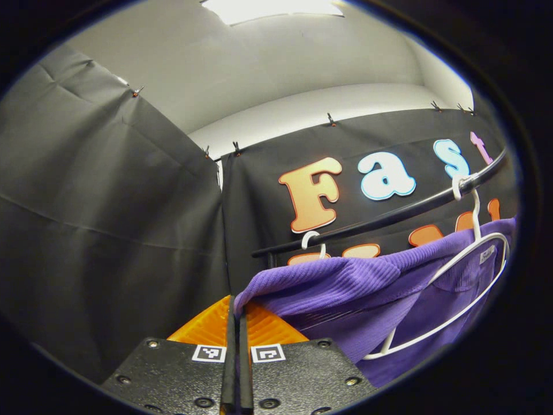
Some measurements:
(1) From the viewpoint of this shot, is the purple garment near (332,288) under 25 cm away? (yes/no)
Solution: Yes
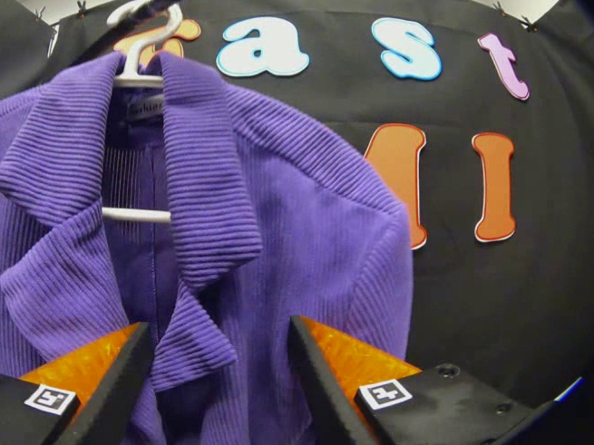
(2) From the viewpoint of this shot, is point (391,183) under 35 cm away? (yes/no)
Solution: No
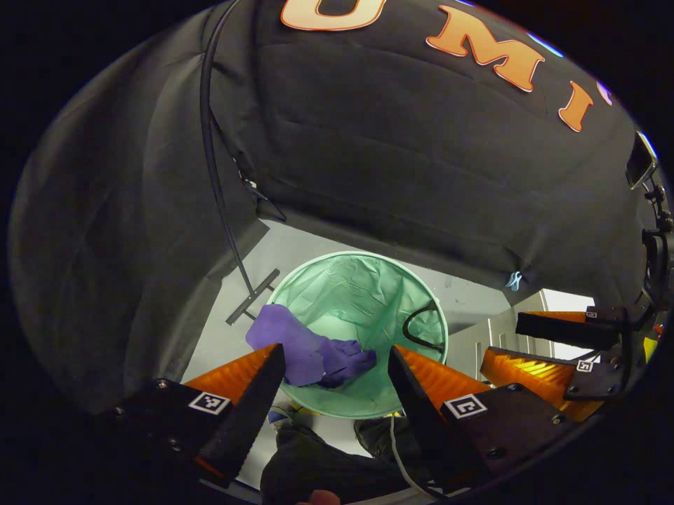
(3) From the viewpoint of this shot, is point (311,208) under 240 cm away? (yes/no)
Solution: Yes
